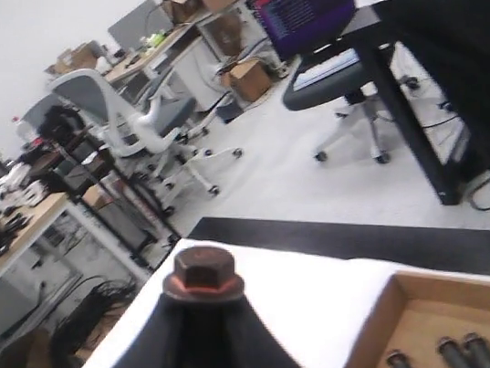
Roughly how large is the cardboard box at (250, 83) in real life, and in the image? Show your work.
Physical size ≈ 28.0 cm
Edge pixels: (235, 66), (260, 95)
Size in pixels = sqrt((260 - 235)^2 + (95 - 66)^2) = 38 px
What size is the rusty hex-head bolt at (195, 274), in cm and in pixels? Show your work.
Physical size ≈ 1.6 cm
Edge pixels: (171, 274), (236, 274)
Size in pixels = 236 - 171 = 65 px
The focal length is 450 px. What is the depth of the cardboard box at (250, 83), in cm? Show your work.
Depth = focal length * physical size / size in pixels = 450 * 28.0 / 38 = 331.6 cm
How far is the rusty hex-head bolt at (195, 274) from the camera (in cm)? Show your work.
Depth = focal length * physical size / size in pixels = 450 * 1.6 / 65 = 11.1 cm
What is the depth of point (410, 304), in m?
0.514
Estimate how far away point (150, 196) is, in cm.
258.2
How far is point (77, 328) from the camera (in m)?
2.070
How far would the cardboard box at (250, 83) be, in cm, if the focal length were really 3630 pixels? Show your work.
Depth = focal length * physical size / size in pixels = 3630 * 28.0 / 38 = 2674.7 cm
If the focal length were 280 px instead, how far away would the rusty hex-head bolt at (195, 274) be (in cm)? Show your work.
Depth = focal length * physical size / size in pixels = 280 * 1.6 / 65 = 6.9 cm
